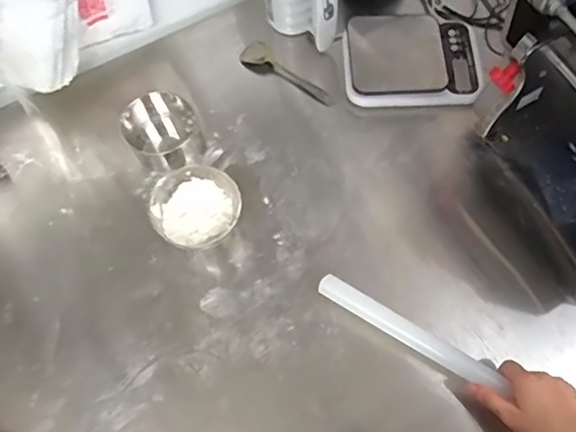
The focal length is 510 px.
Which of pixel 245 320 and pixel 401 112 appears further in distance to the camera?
pixel 401 112

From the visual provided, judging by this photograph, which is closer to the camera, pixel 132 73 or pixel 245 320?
pixel 245 320

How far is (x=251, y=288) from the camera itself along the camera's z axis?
2.174 feet

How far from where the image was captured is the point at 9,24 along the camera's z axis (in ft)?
2.205

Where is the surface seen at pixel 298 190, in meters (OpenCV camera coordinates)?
(0.017, -0.033, 0.716)

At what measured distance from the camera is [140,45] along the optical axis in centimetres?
82.2

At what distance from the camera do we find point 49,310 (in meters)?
0.674

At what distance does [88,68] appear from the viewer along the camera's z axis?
2.603 ft

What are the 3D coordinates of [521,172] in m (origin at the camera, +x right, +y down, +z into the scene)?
(0.370, -0.068, 0.785)

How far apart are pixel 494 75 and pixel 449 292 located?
268 mm

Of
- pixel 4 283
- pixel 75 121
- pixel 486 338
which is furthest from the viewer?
pixel 75 121

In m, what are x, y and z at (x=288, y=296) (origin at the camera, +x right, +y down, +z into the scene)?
(0.002, 0.105, 0.651)

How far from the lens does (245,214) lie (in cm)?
71.2

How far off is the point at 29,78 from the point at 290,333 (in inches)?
18.79

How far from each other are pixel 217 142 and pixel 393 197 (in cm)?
26.3

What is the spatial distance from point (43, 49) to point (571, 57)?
0.663m

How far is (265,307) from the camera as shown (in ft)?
2.127

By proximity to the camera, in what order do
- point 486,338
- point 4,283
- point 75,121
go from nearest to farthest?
point 486,338
point 4,283
point 75,121

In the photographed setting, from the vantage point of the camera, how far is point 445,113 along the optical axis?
752mm

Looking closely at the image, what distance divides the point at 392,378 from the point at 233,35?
1.955ft

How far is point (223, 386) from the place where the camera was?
2.001ft

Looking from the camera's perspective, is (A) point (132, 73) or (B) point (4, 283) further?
(A) point (132, 73)

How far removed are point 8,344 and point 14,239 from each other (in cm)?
19.1
